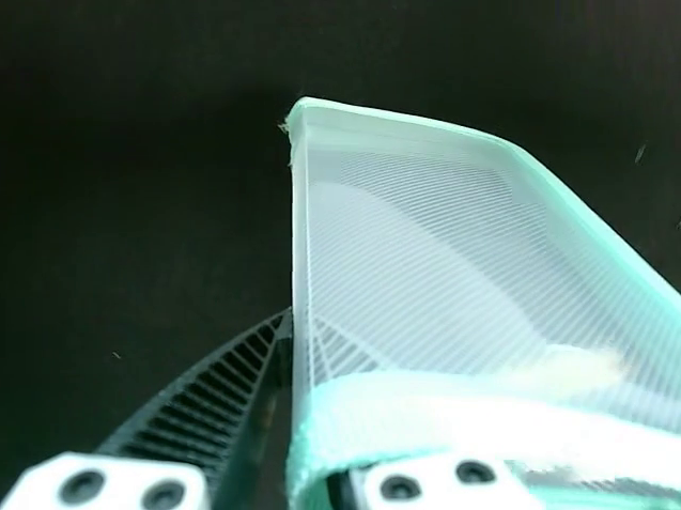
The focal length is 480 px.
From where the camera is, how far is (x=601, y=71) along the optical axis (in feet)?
0.95

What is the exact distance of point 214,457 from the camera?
0.279 feet

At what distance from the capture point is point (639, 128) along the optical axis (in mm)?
293

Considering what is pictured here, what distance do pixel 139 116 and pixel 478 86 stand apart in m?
0.20

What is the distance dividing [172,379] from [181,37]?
0.636 ft

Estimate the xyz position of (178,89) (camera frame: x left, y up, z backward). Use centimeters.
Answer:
(9.3, 9.5, -27.6)

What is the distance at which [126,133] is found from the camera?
0.898ft

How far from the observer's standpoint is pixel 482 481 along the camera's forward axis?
0.08 m

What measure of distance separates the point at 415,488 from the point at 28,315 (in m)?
0.27

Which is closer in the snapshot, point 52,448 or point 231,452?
point 231,452

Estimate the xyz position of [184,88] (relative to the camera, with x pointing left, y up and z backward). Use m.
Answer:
(0.089, 0.095, -0.276)

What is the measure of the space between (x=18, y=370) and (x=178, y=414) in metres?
0.23

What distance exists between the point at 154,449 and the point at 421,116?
24.4 cm

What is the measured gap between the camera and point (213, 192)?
27.7 cm

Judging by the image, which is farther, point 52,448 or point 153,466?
point 52,448

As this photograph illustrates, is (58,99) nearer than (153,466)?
No

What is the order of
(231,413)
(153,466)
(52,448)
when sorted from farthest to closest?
1. (52,448)
2. (231,413)
3. (153,466)

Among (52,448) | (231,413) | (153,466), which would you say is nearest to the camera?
(153,466)

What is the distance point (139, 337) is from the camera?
274 millimetres

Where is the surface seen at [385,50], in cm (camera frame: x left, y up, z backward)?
(-2.6, 11.9, -28.3)

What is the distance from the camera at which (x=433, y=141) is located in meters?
0.27

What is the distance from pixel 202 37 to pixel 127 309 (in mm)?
160

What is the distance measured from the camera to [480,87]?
0.29 m
